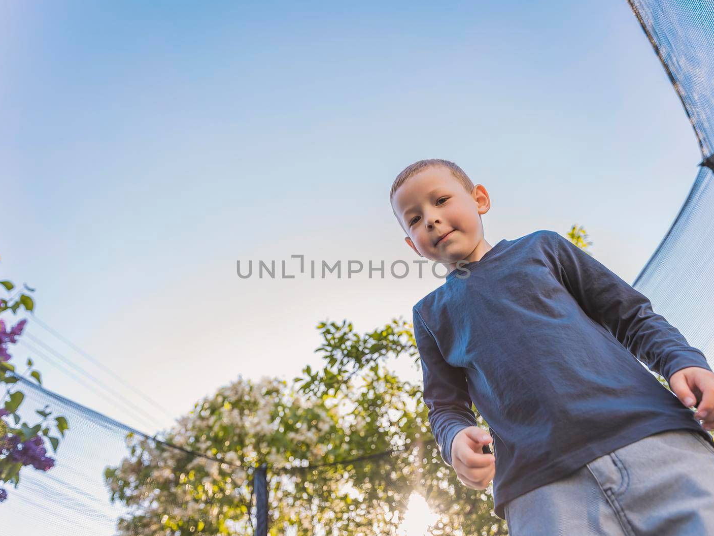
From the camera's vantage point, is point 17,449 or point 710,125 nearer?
point 710,125

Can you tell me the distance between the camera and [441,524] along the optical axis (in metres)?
1.92

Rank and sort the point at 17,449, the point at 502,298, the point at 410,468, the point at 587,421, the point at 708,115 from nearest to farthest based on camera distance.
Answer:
the point at 587,421 < the point at 502,298 < the point at 708,115 < the point at 17,449 < the point at 410,468

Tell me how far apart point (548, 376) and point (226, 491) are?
1.92 metres

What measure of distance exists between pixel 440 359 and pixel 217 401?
2295mm

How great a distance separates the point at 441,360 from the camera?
91cm

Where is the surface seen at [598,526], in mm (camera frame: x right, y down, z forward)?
(272, 291, 553)

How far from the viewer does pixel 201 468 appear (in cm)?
211

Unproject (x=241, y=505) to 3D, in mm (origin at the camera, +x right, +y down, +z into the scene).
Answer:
(-514, 1058, 2177)

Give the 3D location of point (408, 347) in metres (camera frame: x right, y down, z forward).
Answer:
(0.30, 0.46, 2.85)

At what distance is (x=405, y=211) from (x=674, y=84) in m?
0.72

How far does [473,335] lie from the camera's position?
80 cm

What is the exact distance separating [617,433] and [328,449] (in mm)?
2208

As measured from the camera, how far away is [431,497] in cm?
201

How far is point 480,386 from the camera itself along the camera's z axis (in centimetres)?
79

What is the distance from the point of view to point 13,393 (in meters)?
1.25

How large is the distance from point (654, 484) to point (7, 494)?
4.63ft

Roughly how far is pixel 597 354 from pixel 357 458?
68.8 inches

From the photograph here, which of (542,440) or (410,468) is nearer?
(542,440)

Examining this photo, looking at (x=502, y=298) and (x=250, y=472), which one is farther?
(x=250, y=472)

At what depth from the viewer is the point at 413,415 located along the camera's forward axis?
270 cm

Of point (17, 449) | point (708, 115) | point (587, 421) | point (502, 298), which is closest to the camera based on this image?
point (587, 421)

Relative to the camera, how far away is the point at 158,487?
1876 mm
